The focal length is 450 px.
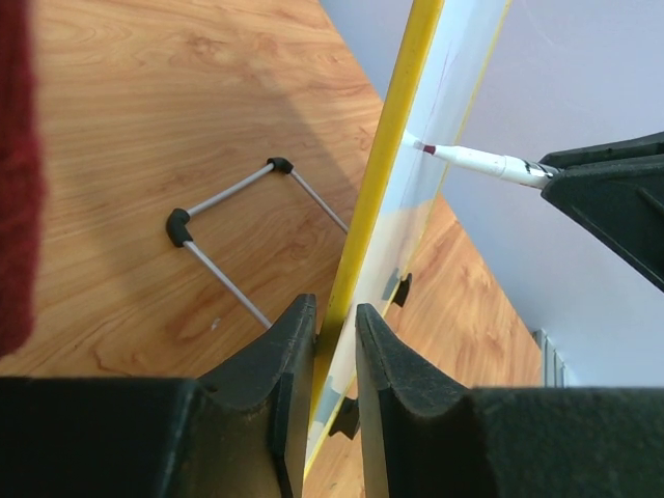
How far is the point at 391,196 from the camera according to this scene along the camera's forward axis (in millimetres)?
126

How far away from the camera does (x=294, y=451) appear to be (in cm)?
9.0

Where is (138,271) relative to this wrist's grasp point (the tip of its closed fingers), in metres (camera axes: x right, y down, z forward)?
(-0.104, -0.008, 0.090)

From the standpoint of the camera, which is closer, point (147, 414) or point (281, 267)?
point (147, 414)

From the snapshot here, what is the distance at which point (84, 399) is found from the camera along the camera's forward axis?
3.3cm

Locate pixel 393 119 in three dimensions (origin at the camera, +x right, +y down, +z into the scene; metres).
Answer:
(0.014, -0.030, 0.103)

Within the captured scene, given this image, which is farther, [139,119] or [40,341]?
[139,119]

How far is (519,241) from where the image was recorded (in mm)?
752

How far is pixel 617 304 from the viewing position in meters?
0.718

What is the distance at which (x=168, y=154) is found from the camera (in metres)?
0.296

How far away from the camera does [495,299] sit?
0.668 metres

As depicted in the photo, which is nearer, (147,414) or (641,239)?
(147,414)

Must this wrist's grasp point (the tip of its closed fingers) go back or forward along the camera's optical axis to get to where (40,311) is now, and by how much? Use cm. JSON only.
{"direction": "forward", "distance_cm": 4.4}

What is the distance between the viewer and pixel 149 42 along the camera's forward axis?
336 mm

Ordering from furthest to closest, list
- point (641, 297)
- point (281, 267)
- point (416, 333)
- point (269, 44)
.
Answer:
point (641, 297) > point (269, 44) > point (416, 333) > point (281, 267)

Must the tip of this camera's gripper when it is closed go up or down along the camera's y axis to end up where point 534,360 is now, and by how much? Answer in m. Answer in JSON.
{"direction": "down", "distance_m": 0.151}

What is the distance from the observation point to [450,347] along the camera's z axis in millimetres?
480

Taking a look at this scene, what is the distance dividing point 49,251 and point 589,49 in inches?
27.84

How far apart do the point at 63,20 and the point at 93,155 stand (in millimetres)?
101

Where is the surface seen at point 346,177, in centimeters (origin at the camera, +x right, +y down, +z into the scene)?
(1.5, -7.5, 47.6)

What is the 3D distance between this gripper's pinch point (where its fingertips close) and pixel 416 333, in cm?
30.6

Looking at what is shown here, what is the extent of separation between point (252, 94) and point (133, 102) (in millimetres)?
138

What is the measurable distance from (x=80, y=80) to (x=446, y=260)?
45.3 cm

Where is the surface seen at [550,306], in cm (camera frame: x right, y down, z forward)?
(37.8, 10.0, 76.6)

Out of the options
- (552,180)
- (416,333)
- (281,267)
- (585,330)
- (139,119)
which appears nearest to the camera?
(552,180)

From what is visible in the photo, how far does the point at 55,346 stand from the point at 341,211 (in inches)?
11.38

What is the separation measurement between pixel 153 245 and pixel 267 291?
83 mm
